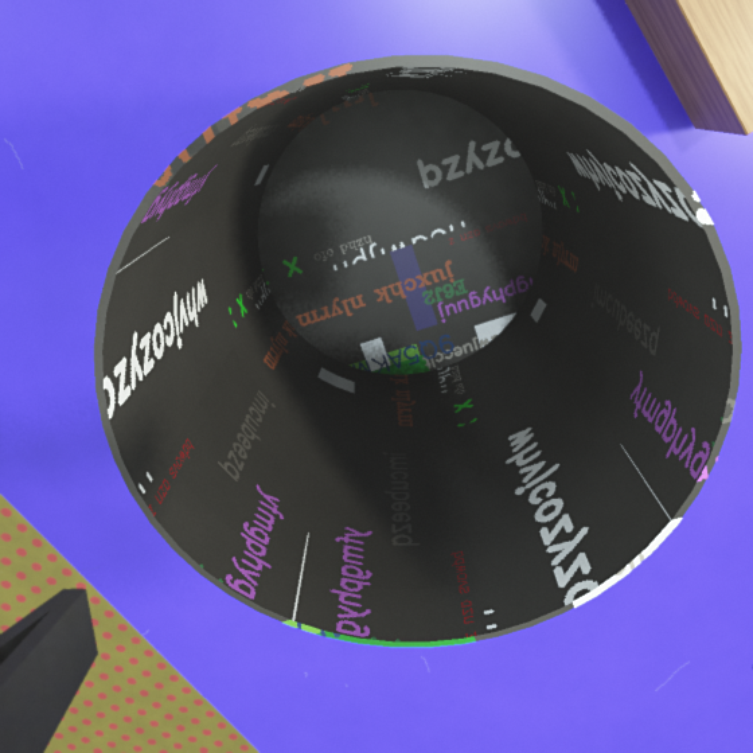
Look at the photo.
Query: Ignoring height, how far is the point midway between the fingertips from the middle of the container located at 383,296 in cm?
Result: 0.3 centimetres.
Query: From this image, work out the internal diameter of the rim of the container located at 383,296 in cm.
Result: 12.0 centimetres.
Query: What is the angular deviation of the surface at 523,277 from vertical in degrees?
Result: 90 deg.
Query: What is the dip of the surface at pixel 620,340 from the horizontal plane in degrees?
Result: 89 deg.
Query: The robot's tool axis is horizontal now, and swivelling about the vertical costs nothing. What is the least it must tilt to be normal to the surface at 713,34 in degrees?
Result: 90 deg.
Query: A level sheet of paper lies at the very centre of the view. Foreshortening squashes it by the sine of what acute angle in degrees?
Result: 67 deg.
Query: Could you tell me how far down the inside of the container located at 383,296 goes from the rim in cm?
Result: 14.5 centimetres.
